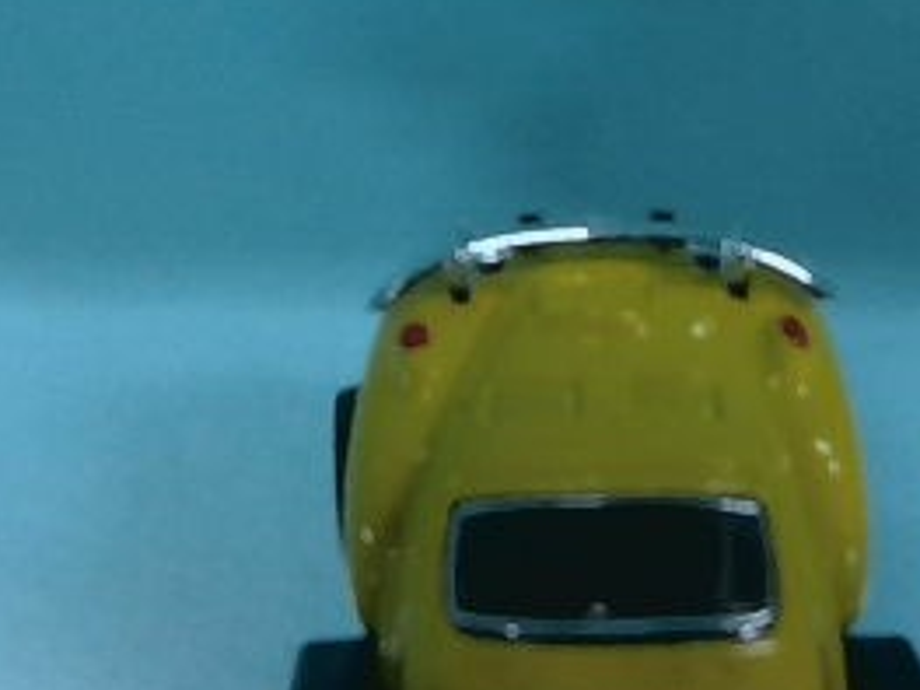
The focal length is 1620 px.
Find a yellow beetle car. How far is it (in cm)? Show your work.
Pixel: (596, 436)
Edges: (358, 605), (858, 605)
Size in the image = 858 - 358 = 500 px
True size ≈ 4.5 cm
Distance = focal length * true size / size in the image = 1620 * 4.5 / 500 = 14.6 cm
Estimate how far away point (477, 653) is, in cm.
13.3
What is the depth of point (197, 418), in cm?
20.4
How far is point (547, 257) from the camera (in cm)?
15.3
